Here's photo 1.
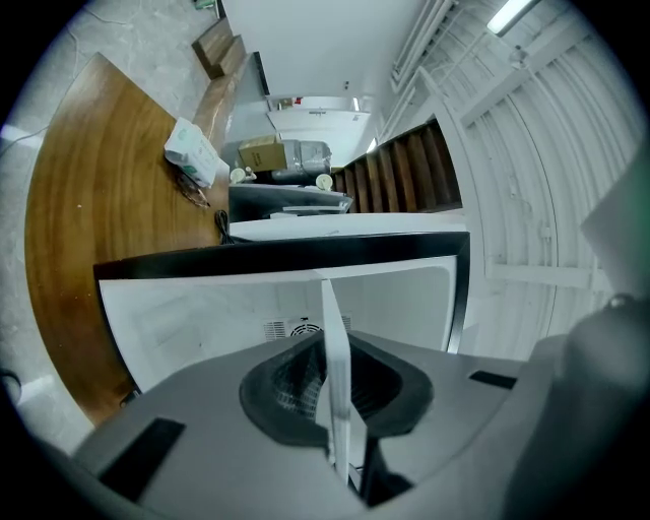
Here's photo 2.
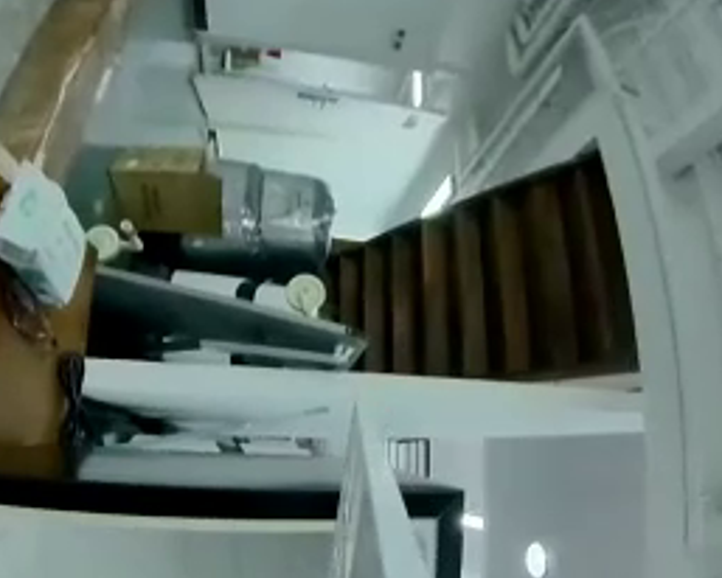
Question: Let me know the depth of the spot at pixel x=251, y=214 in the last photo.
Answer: 7.8 feet

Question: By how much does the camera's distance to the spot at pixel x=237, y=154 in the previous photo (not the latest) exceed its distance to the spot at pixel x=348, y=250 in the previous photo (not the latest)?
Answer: 4.1 feet

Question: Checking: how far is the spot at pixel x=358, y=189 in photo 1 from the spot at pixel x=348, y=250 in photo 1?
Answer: 9.5 feet

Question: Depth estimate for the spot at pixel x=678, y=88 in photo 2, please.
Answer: 6.3 feet

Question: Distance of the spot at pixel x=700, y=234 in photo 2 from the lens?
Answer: 5.8 feet

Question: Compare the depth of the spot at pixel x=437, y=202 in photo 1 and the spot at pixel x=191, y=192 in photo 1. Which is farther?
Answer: the spot at pixel x=437, y=202 in photo 1

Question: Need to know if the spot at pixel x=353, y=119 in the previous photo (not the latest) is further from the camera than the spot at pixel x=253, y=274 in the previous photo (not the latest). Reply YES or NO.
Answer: YES

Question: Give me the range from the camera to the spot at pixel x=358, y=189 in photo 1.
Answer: 8.7 feet

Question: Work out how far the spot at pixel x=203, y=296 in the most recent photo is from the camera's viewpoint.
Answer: 4.1 feet

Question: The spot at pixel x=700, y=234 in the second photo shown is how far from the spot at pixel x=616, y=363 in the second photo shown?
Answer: 2.5 feet

